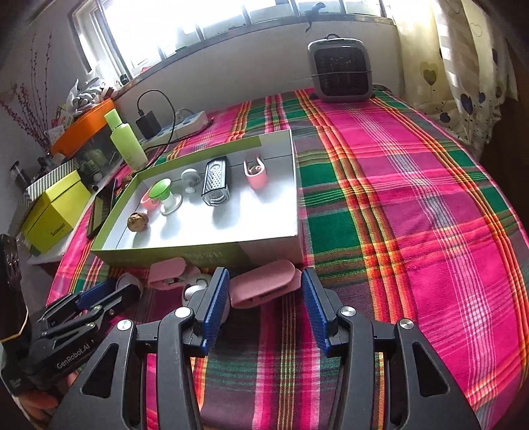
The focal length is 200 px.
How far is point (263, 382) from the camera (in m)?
0.097
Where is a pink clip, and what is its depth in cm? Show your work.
Pixel: (256, 175)
Endpoints: (246, 176), (265, 171)
Apparent span = √((265 - 246)² + (176 - 171)²) = 20 px
Actual span ≈ 2.0 cm
Depth = focal length × actual span / apparent span = 200 × 2.0 / 20 = 20.0 cm
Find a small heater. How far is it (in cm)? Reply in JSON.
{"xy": [340, 66], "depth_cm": 26.6}
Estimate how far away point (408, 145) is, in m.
0.196
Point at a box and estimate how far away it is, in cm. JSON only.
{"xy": [254, 229], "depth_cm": 17.8}
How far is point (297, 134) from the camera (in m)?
0.268
